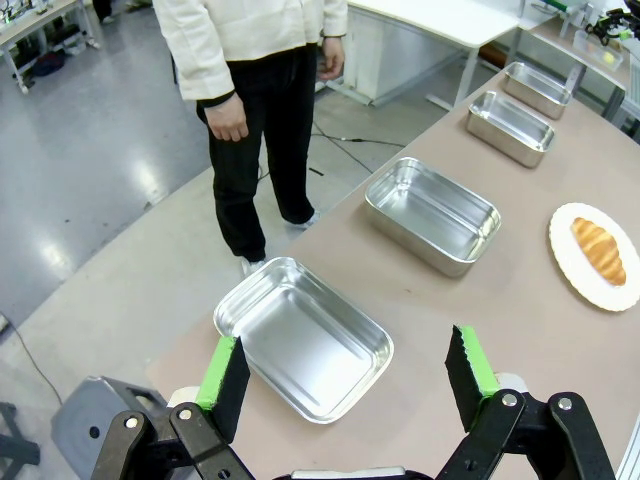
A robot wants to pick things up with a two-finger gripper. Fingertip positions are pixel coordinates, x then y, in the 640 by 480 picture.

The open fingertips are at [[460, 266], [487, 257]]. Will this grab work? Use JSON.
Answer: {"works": false, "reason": "finger_hits_object"}

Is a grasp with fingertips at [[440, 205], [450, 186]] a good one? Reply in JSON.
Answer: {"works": true}

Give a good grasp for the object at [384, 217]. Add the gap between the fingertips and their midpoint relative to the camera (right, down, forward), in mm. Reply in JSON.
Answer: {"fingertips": [[357, 188], [394, 200]], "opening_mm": 59, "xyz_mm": [85, -77, 542]}

